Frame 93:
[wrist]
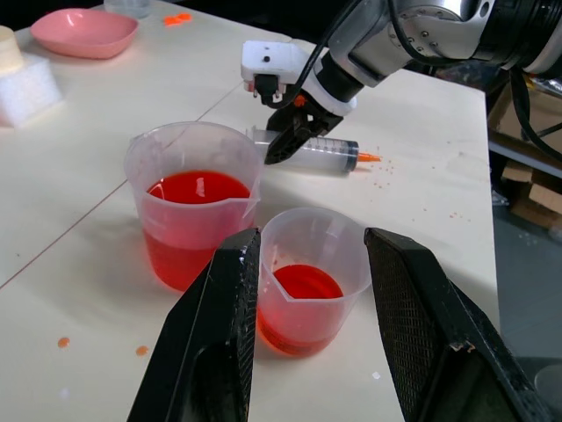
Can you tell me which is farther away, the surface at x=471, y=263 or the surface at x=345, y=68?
The surface at x=471, y=263.
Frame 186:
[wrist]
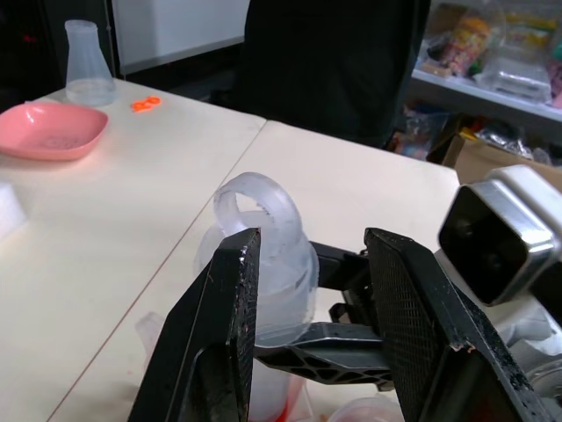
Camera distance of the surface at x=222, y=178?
About 0.52 metres.
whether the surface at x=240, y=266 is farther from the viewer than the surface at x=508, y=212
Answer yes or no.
No.
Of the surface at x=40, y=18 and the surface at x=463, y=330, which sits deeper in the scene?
The surface at x=40, y=18.
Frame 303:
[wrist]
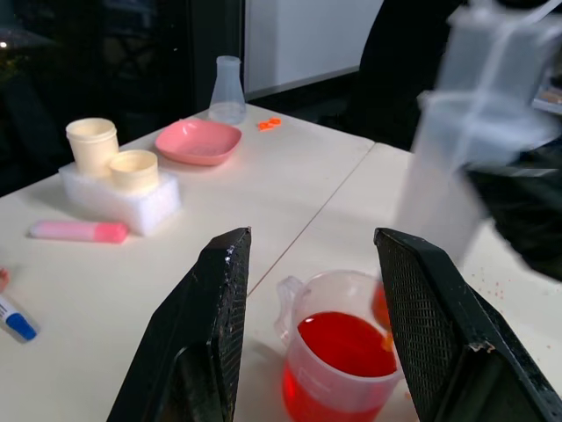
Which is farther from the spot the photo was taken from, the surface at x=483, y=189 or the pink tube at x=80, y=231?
The pink tube at x=80, y=231.
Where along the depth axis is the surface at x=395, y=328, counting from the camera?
About 0.08 metres.
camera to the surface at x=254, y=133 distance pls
About 0.73 metres.
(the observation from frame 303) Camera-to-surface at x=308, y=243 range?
About 0.47 metres.
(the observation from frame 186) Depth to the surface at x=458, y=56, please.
About 1.41 metres.
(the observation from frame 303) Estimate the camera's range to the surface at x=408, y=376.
About 0.08 metres.
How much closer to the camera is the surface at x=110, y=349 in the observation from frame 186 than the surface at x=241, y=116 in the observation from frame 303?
0.46 metres.
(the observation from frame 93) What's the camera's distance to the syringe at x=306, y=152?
About 0.39 metres.
